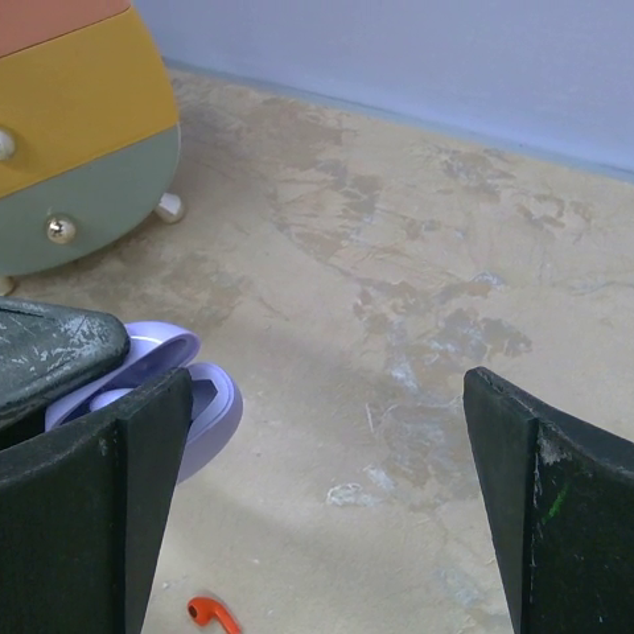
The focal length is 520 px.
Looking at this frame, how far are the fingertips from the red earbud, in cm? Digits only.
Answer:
20.2
